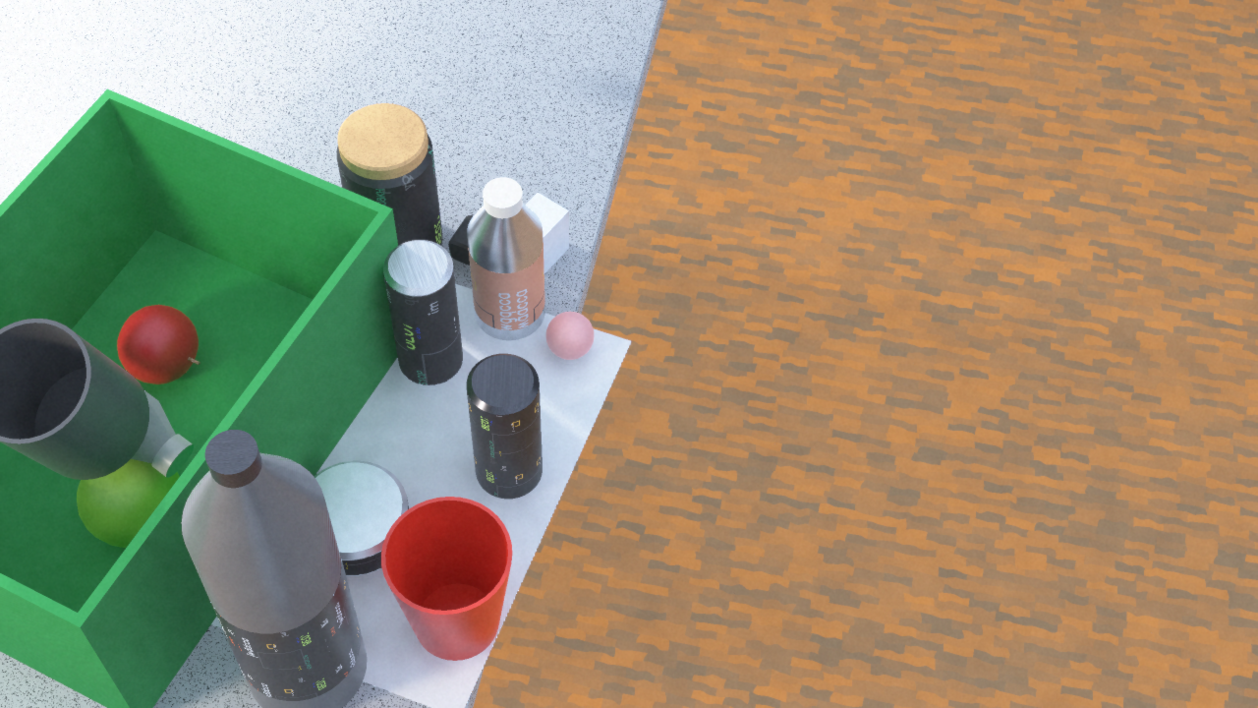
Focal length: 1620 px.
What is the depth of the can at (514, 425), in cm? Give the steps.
Physical span ≈ 5.0 cm
Edge pixels: (471, 429), (539, 423)
Span in pixels = √((539 − 471)² + (429 − 423)²) = 68 px
Distance = focal length × physical span / span in pixels = 1620 × 5.0 / 68 = 119.1 cm
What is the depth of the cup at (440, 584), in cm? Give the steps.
Physical span ≈ 11.9 cm
Edge pixels: (427, 651), (458, 497)
Span in pixels = √((458 − 427)² + (651 − 497)²) = 157 px
Distance = focal length × physical span / span in pixels = 1620 × 11.9 / 157 = 122.8 cm
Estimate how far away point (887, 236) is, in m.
2.536
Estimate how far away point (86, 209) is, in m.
1.301
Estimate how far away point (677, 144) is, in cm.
263.0
